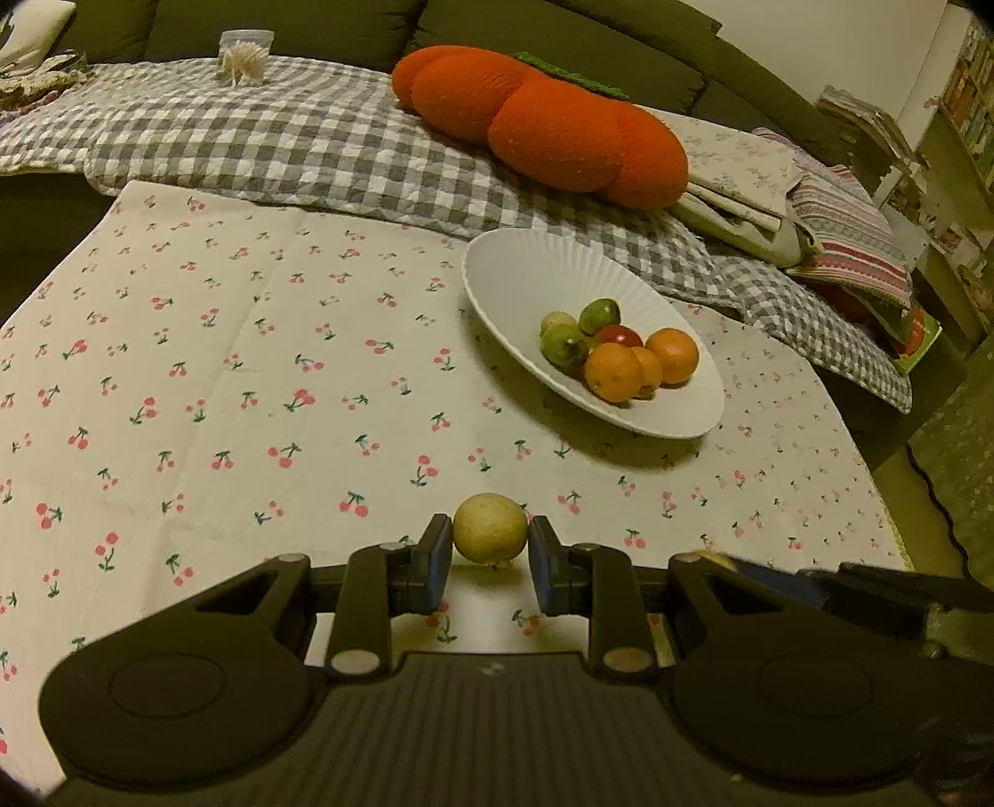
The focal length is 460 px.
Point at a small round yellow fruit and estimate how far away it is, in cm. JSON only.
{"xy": [490, 528], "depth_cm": 14.9}
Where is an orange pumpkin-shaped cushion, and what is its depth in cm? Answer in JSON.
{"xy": [547, 130], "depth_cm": 35.1}
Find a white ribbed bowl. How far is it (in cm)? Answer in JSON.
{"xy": [522, 279], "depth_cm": 33.6}
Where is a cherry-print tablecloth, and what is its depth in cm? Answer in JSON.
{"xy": [248, 385], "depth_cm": 22.3}
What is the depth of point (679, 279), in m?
0.453
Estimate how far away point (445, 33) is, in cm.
64.9
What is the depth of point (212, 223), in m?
0.303
